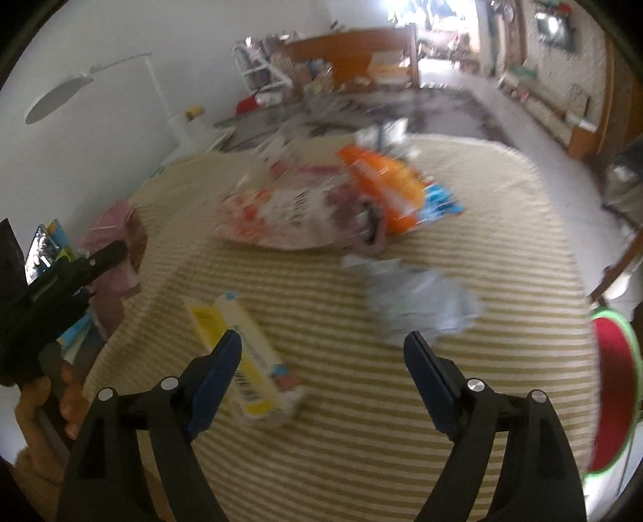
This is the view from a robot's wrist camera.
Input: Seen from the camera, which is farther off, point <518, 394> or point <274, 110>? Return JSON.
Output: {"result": "point <274, 110>"}
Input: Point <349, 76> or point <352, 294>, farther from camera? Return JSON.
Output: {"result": "point <349, 76>"}
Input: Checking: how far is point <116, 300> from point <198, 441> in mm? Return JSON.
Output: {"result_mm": 150}
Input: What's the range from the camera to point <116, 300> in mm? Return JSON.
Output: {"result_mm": 165}
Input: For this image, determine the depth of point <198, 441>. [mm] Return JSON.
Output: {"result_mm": 166}
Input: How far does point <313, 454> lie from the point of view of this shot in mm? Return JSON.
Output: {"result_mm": 147}
